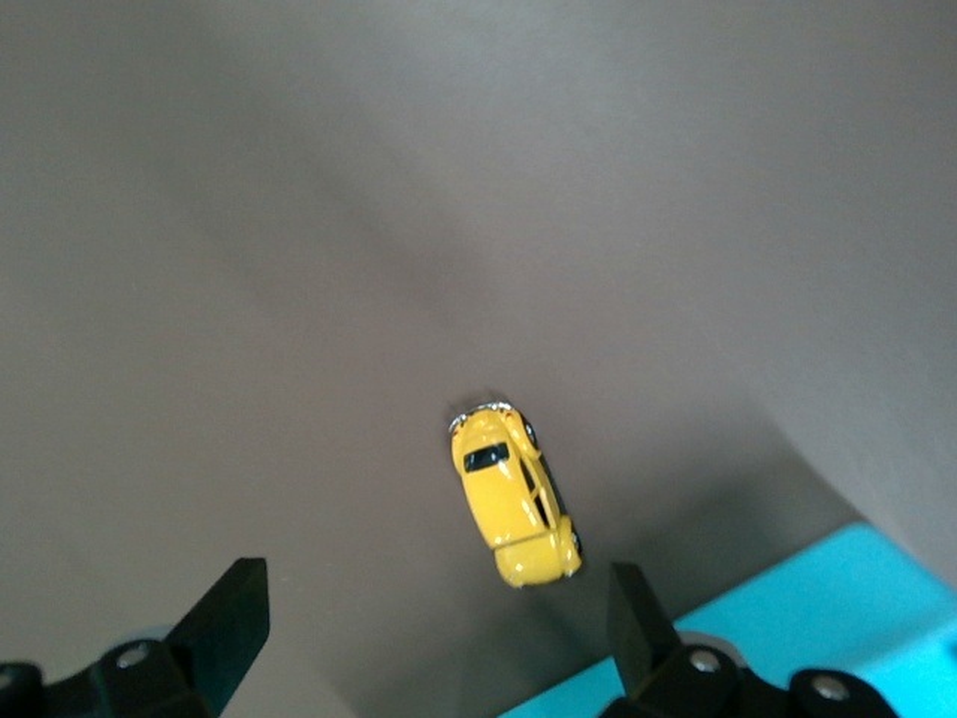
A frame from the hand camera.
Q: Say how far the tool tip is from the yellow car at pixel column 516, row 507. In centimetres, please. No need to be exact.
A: 14 cm
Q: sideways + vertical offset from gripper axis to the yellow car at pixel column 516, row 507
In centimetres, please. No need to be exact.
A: right 3 cm / down 3 cm
